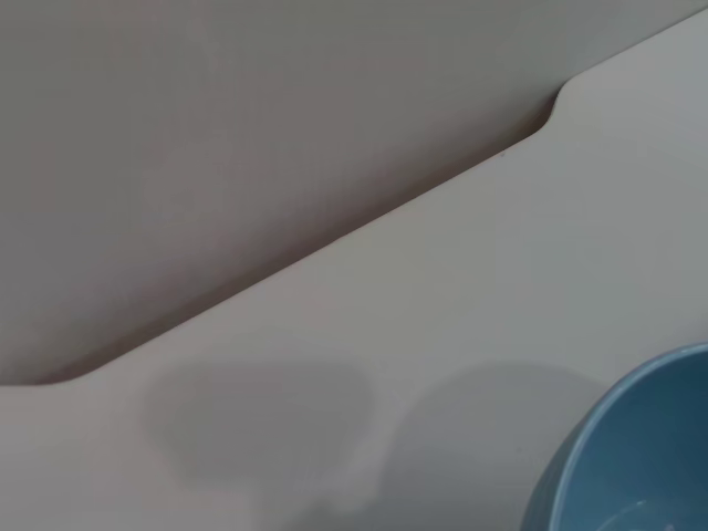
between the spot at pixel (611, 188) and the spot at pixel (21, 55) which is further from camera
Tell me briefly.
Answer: My answer is the spot at pixel (611, 188).
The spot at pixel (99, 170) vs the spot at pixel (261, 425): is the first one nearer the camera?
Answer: yes
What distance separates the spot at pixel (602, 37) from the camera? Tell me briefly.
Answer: Around 443 millimeters.
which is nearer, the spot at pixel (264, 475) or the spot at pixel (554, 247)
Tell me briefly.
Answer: The spot at pixel (264, 475) is nearer the lens.
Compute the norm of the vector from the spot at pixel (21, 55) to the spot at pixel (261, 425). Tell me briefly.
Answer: I get 187 millimeters.
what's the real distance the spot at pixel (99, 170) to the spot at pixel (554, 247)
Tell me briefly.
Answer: It's about 245 millimeters.
